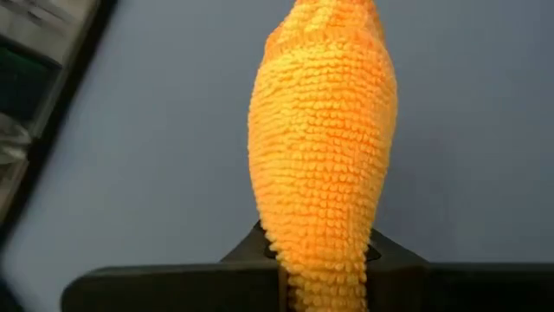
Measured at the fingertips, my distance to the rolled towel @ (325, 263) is 2.0 inches.
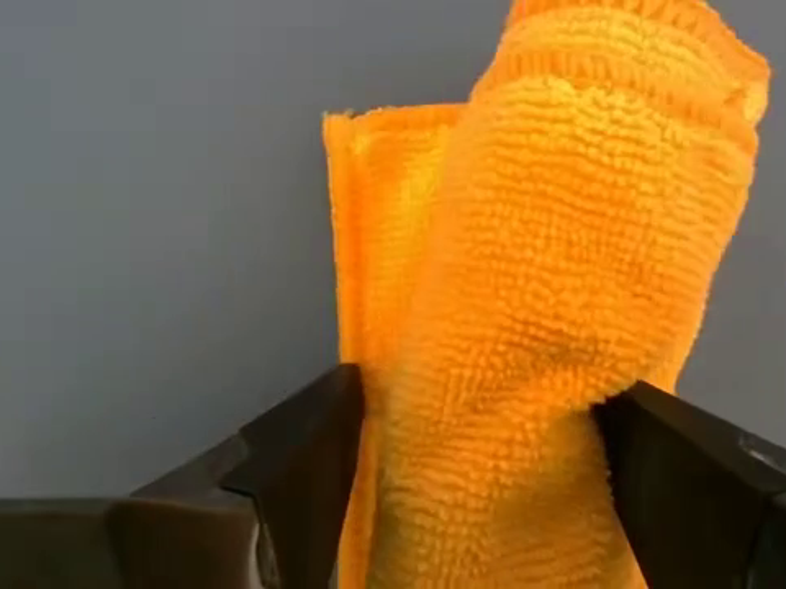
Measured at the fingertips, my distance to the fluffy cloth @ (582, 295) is 1.4 inches.
